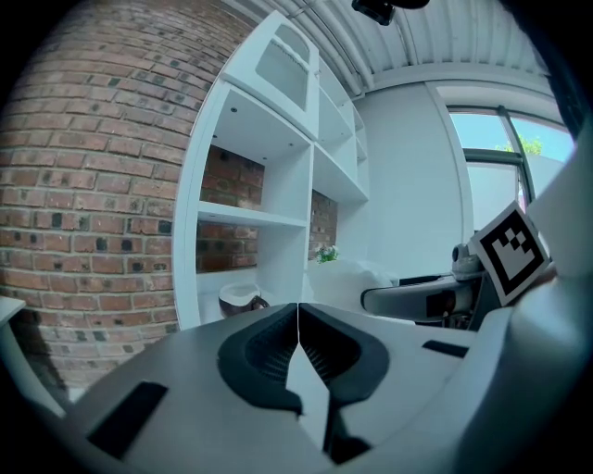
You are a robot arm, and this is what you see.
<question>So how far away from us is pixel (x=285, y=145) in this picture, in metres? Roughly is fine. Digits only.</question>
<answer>0.37</answer>
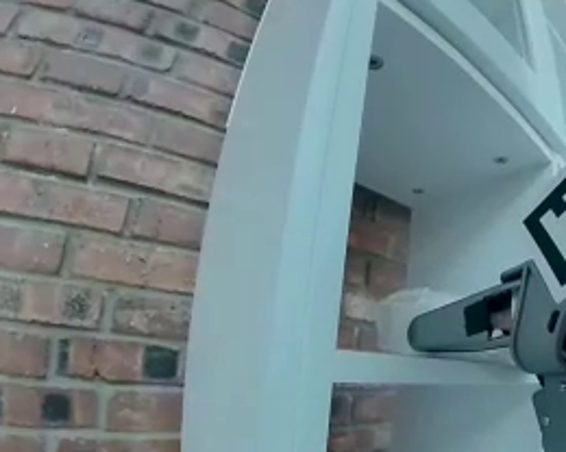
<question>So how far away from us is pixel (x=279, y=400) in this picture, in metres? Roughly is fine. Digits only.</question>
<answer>0.12</answer>
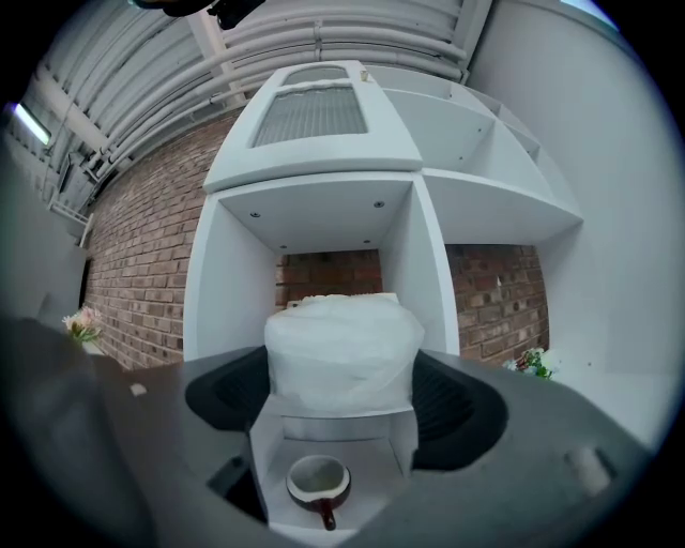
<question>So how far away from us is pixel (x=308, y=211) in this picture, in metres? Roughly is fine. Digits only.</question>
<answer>0.22</answer>
